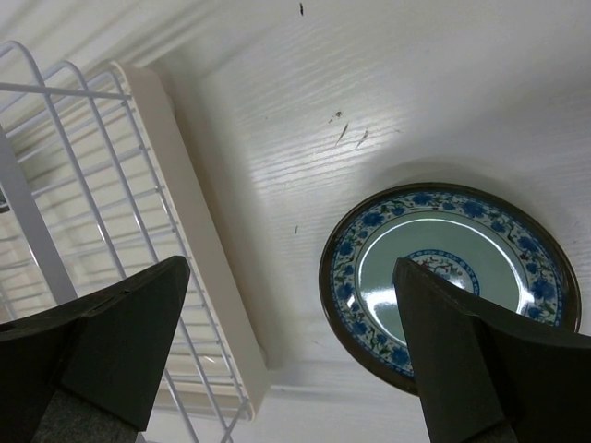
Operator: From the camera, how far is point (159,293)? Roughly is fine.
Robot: 12cm.
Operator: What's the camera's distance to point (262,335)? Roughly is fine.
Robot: 32cm.
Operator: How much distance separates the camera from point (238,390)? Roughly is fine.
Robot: 27cm.
